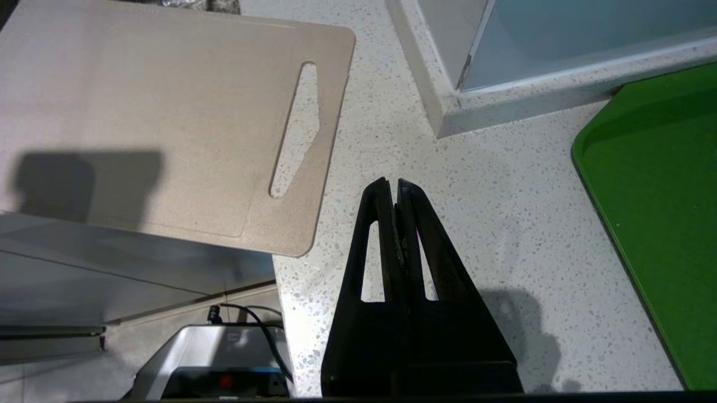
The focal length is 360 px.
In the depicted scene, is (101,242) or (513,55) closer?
(513,55)

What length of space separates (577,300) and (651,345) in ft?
0.207

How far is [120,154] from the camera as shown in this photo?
344 millimetres

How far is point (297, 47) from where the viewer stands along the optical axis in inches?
15.18

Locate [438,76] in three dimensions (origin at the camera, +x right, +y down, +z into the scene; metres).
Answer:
(0.070, -0.114, 0.319)

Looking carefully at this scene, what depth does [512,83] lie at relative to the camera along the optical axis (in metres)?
0.312

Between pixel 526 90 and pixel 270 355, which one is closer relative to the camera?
pixel 526 90

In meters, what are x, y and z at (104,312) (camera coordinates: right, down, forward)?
(-0.677, 0.285, 0.938)

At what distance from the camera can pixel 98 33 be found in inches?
15.42

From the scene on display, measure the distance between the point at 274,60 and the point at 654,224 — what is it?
15.63 inches

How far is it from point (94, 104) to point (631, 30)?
0.498 metres

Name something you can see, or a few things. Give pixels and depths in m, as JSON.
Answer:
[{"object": "green tray", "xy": [661, 196], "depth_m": 0.320}]

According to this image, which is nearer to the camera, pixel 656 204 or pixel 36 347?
pixel 656 204

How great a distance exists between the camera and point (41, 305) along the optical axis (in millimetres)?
746

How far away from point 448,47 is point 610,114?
16.6cm

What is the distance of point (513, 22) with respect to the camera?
0.241 meters

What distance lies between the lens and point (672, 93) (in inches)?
12.68

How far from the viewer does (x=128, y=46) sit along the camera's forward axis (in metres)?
0.387
